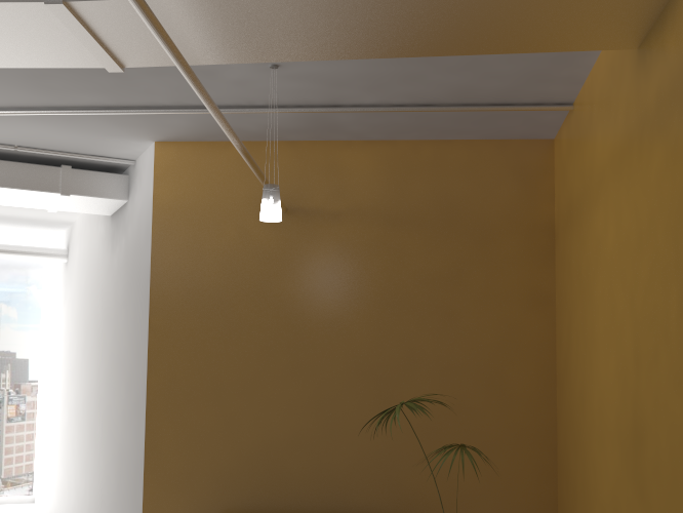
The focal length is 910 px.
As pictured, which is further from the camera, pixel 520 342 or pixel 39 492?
pixel 39 492

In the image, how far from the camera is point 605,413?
645cm

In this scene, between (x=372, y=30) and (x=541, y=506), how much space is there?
5.17 metres

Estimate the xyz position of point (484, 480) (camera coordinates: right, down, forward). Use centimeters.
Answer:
(138, 216, 863)

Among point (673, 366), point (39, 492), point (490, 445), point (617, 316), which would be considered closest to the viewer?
point (673, 366)

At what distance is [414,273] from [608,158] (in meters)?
2.90

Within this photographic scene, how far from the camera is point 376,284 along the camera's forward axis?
9.00m

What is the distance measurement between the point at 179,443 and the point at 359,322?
214cm

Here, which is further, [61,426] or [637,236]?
[61,426]

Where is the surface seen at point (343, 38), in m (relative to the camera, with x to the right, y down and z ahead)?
(0.01, -1.29, 5.49)

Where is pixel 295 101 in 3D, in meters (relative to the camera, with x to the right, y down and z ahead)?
(-0.40, -1.36, 8.07)

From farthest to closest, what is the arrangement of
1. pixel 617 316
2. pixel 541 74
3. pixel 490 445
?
pixel 490 445, pixel 541 74, pixel 617 316

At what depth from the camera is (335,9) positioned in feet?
16.7

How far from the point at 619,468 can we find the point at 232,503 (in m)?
4.18

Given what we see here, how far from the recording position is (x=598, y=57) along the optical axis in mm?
6924

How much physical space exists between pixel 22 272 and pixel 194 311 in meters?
8.45

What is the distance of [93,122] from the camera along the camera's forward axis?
8.80 metres

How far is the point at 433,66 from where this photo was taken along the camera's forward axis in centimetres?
718

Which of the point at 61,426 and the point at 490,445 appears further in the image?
the point at 61,426

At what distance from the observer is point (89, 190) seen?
33.5ft

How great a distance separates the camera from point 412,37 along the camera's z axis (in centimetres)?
548

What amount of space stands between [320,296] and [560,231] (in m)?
2.41

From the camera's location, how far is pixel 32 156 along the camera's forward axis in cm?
1008
